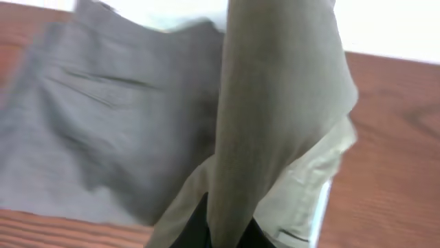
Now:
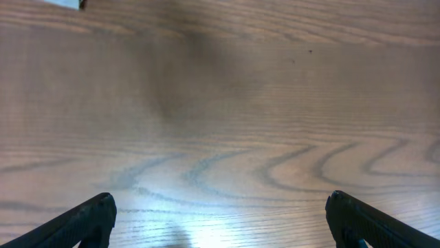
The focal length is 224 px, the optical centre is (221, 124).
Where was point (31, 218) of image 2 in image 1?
out of view
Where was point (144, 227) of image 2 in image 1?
out of view
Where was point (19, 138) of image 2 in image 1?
out of view
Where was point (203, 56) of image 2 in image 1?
out of view
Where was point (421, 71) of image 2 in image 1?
out of view
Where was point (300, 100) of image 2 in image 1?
out of view
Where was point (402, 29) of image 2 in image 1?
out of view
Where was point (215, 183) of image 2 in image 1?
out of view
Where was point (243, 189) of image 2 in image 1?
out of view
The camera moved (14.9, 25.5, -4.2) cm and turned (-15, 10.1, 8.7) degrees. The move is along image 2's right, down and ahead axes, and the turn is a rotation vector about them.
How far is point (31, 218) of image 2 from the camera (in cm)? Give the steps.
Same point in image 1: out of view, so can't triangulate
Depth by eye ≈ 29.1 cm
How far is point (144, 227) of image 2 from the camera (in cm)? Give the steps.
Same point in image 1: out of view, so can't triangulate
Depth by eye ≈ 31.6 cm
